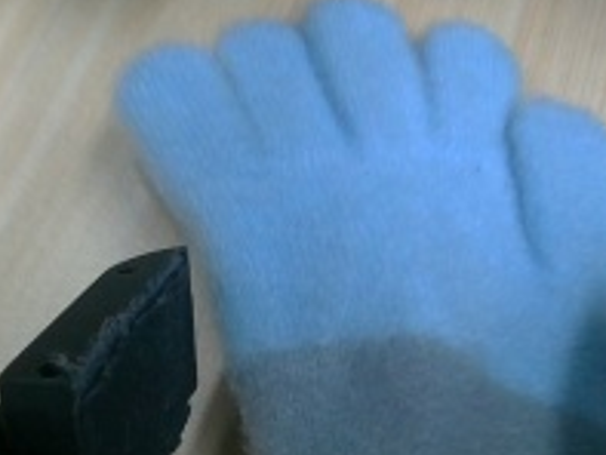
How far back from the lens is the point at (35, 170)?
5 inches or so.
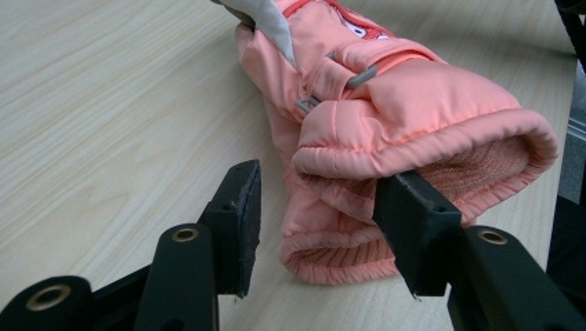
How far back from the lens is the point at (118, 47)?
10 inches or so.
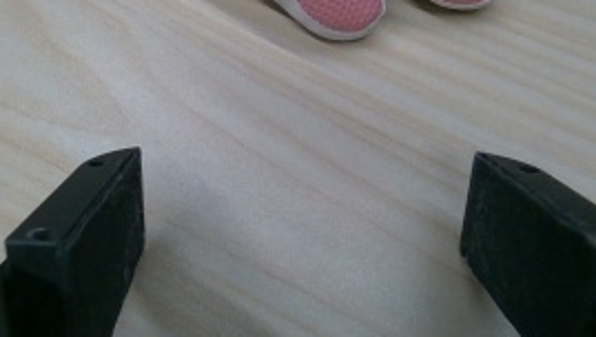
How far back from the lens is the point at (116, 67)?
5 inches or so.
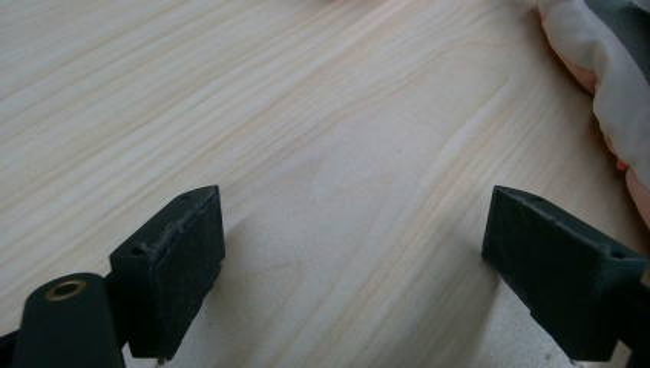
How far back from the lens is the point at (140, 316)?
2 inches or so.
